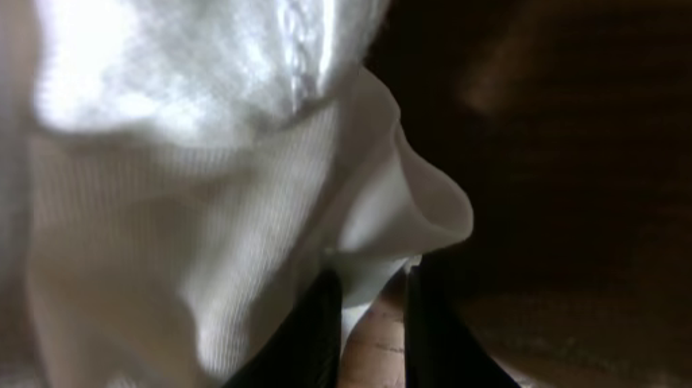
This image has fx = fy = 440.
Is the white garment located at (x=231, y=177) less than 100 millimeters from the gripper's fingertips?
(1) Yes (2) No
(1)

